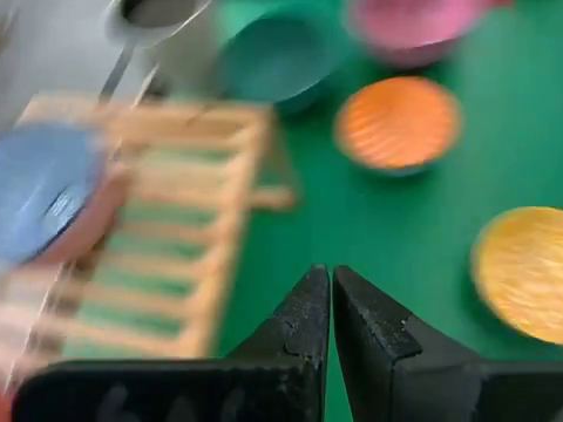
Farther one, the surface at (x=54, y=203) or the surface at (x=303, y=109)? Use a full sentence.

Out of the surface at (x=54, y=203) and the surface at (x=303, y=109), the one further from the camera is the surface at (x=303, y=109).

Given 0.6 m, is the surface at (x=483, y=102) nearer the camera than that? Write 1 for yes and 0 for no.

1

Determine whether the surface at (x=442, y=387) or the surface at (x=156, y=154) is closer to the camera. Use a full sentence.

Looking at the surface at (x=442, y=387) and the surface at (x=156, y=154), what sits nearer the lens is the surface at (x=442, y=387).

